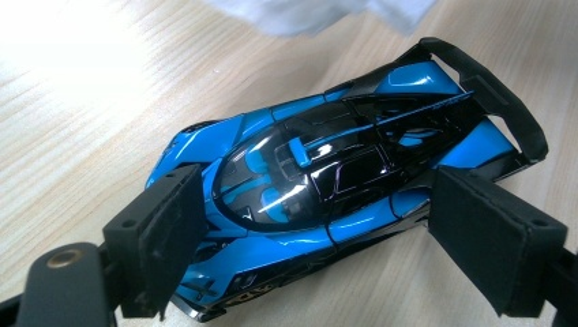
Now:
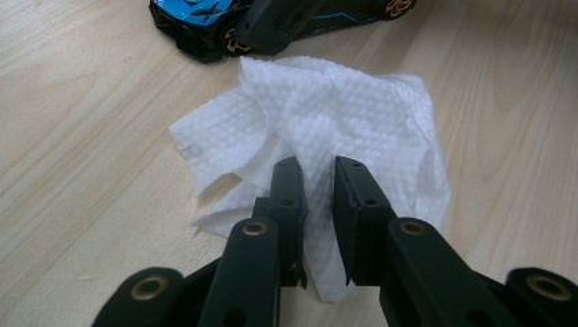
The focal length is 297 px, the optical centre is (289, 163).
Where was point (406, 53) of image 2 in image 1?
hidden
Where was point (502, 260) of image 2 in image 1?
out of view
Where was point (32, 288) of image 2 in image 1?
out of view
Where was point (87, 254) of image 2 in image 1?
out of view
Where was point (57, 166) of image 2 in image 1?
out of view
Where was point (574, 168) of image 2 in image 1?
out of view
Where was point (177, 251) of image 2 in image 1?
out of view
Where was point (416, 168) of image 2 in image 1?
out of view
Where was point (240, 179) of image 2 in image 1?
out of view
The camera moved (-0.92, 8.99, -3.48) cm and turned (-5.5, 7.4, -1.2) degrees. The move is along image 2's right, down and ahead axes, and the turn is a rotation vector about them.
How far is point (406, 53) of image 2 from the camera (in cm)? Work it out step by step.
Same point in image 1: hidden, so can't triangulate
Depth by eye: about 15.7 cm
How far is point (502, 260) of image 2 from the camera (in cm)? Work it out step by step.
Same point in image 1: out of view, so can't triangulate
Depth by eye: about 11.4 cm
